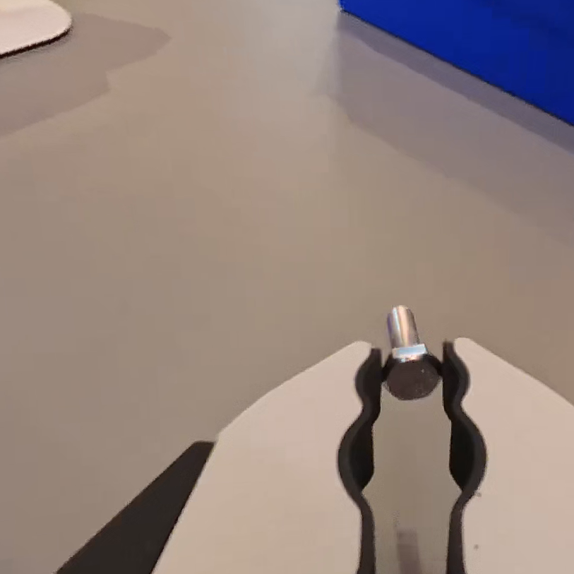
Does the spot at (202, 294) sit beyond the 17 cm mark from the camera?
yep

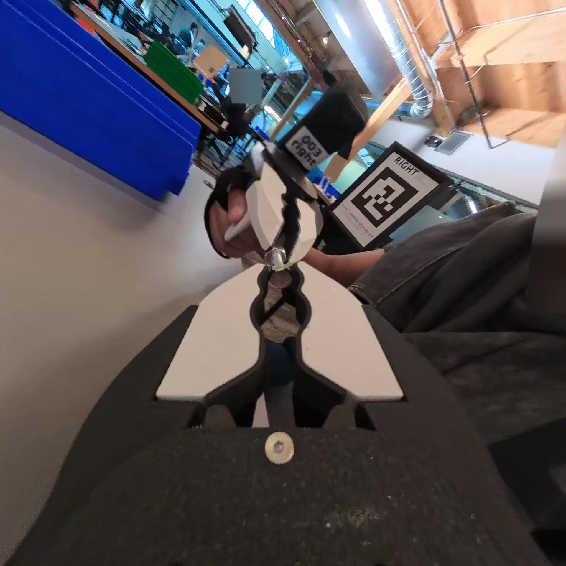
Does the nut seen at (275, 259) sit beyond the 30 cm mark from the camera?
nope

